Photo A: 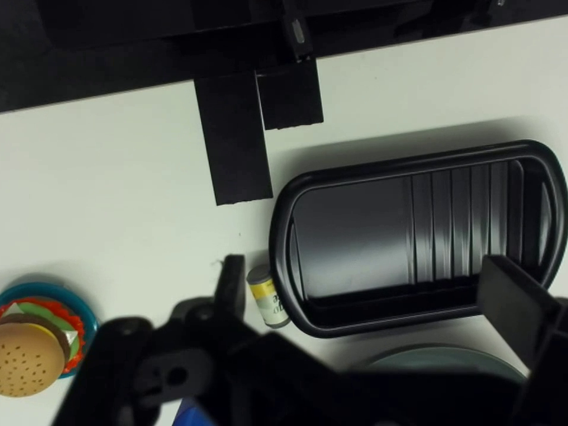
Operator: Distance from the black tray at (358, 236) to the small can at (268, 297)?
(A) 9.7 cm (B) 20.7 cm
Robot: A
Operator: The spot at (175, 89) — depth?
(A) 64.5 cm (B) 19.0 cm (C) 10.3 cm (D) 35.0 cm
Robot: D
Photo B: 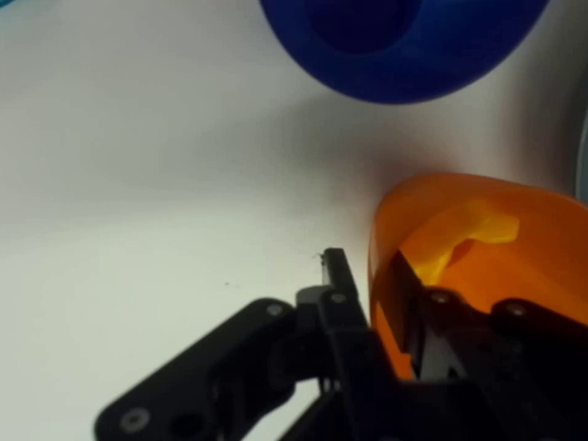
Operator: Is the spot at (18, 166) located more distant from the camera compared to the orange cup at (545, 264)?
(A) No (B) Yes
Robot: B
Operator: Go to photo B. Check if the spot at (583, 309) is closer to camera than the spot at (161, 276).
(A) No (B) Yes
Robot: B
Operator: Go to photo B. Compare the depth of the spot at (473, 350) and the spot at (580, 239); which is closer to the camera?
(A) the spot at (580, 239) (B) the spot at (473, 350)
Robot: B
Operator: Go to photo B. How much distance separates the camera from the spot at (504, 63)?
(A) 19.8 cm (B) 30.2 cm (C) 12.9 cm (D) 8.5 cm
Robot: A
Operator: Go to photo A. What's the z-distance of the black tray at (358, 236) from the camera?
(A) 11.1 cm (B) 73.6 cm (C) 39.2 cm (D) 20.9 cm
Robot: C
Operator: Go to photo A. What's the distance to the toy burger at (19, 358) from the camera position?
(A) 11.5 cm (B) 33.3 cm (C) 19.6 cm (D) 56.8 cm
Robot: B
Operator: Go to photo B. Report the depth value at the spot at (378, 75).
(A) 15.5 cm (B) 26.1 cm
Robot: A
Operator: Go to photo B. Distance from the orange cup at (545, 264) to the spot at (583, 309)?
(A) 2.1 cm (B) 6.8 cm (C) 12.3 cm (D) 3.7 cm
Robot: A
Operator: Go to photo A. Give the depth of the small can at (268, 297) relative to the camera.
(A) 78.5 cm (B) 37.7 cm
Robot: B
